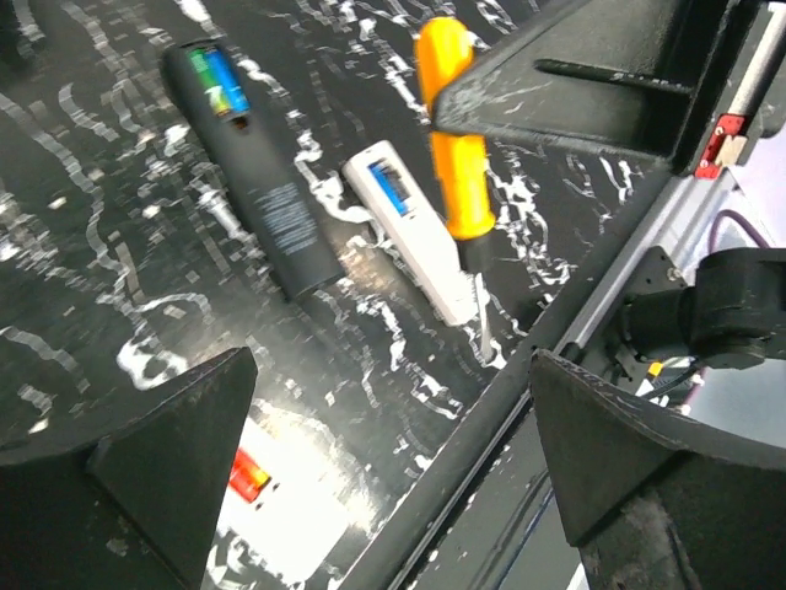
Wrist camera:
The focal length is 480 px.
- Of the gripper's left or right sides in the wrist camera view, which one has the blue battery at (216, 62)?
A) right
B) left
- B
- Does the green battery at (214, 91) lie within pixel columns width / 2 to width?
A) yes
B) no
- B
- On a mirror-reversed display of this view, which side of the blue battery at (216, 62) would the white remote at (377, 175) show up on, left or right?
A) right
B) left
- B
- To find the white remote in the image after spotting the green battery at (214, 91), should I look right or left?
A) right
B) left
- A
